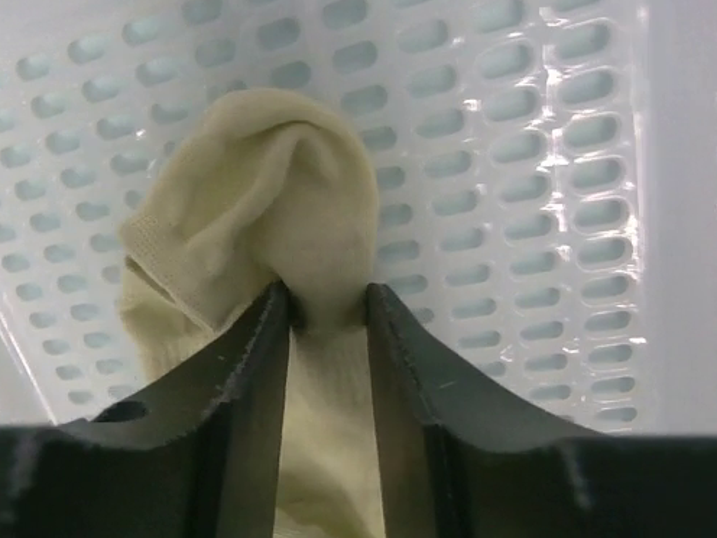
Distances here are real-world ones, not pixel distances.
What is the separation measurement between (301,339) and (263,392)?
0.156 ft

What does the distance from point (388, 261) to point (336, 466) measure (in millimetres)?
62

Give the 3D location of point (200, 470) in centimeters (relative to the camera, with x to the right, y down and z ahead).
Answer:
(-1.8, 2.3, 6.3)

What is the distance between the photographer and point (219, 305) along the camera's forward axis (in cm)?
14.5

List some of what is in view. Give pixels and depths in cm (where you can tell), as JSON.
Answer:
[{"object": "cream sock", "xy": [275, 195], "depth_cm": 13.8}, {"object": "white basket", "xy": [506, 168]}]

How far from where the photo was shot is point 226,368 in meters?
0.090

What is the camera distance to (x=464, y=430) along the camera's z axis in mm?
63

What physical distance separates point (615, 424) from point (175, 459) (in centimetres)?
14.1

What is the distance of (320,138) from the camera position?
5.42 inches

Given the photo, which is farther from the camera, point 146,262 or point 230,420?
point 146,262

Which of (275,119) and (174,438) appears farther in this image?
(275,119)

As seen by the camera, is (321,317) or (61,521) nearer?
(61,521)

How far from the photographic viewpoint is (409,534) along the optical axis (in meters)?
0.080

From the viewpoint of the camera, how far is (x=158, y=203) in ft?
0.456

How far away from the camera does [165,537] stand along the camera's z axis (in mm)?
52

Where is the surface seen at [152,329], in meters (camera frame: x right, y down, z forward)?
(-0.058, 0.017, 0.155)

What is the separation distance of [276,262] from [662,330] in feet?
0.334

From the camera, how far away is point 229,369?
8.9 cm
